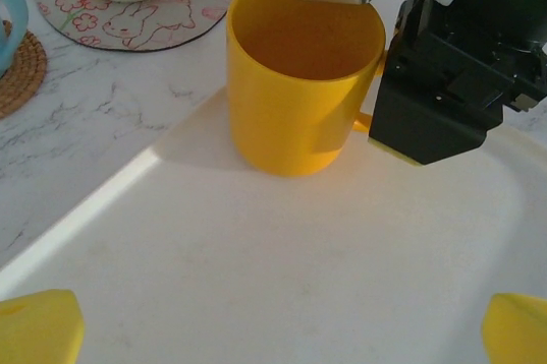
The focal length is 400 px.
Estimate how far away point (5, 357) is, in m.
0.07
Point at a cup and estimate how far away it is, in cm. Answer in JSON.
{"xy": [294, 79], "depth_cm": 18.2}
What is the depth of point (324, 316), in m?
0.23
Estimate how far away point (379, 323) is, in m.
0.23
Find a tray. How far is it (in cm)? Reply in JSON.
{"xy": [289, 283], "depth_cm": 23.7}
